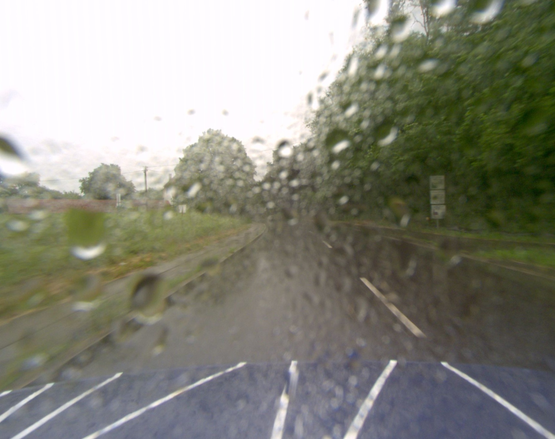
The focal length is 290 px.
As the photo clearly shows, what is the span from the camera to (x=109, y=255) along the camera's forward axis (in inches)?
338

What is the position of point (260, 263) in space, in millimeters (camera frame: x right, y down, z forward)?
(-499, 1424, 9544)

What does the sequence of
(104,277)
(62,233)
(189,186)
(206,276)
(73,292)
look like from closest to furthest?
(73,292), (104,277), (206,276), (62,233), (189,186)

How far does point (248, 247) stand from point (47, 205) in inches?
2018

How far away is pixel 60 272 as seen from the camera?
19.3ft

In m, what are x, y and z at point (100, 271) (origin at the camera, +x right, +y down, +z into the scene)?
(-4.34, 1.26, 7.57)

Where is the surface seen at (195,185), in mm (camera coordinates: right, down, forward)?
(-13157, -5620, 48728)

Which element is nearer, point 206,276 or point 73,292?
point 73,292

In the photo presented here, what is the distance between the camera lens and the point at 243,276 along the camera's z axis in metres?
7.74

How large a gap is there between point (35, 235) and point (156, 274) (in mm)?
2941

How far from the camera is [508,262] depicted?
7096mm

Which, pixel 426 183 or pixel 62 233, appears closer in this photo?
pixel 62 233

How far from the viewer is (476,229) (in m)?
13.5

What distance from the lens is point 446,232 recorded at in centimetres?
1450

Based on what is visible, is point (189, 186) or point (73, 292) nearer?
point (73, 292)

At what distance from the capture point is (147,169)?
48.5 m

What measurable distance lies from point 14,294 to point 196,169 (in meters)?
48.2

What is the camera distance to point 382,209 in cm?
2378

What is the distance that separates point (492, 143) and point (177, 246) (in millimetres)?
12793

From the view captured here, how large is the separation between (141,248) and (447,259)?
14654 millimetres

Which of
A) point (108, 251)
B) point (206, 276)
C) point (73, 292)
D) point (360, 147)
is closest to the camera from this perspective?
point (73, 292)

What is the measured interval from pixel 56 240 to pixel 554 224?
53.6 feet

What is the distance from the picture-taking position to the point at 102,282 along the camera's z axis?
6.81 meters
